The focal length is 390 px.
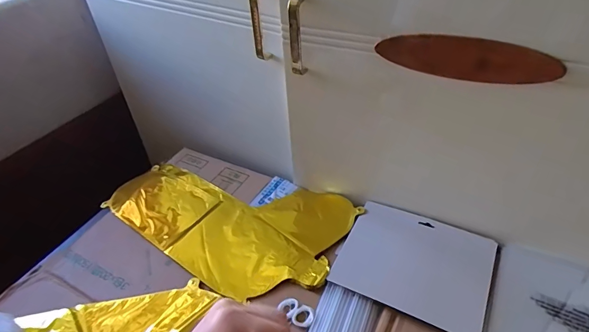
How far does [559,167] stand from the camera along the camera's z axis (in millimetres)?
618

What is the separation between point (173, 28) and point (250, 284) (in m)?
0.761

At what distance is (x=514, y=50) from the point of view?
1.341 feet

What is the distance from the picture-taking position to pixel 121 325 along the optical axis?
19.53 inches

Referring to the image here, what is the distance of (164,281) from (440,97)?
0.525 metres

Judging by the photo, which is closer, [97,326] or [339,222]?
[97,326]

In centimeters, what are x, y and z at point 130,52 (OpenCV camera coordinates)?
(-40.0, -27.5, 94.2)

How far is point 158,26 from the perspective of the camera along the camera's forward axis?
3.238 ft

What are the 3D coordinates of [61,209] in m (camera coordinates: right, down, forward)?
(-0.608, 0.114, 1.009)

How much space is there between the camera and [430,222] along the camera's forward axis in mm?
595

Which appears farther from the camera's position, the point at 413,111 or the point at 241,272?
the point at 413,111

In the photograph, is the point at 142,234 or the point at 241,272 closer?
the point at 241,272

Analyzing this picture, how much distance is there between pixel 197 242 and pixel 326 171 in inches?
9.53

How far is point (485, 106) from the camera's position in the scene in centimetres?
64.6

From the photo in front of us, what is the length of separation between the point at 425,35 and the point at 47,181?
91.6cm

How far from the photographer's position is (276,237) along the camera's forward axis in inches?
23.60

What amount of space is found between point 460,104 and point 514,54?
0.818 feet

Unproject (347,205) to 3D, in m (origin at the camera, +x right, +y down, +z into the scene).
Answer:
(0.086, 0.065, 0.635)

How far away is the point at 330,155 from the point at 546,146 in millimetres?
347

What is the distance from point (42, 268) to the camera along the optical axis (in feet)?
1.921

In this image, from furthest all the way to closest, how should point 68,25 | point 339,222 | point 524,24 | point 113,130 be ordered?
point 113,130 > point 68,25 > point 524,24 > point 339,222

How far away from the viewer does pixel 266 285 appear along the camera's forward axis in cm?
53.7

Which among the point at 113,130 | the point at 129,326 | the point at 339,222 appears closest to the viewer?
the point at 129,326
